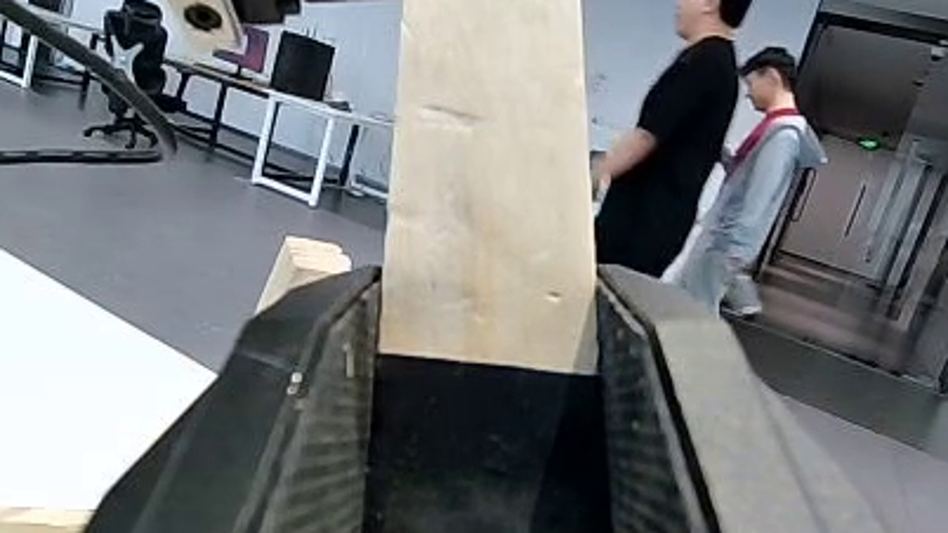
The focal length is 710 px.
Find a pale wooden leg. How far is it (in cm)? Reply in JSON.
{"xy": [489, 265], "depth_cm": 9.2}
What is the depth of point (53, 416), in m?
0.510
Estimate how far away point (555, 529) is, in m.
0.086
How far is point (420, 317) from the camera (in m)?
0.089
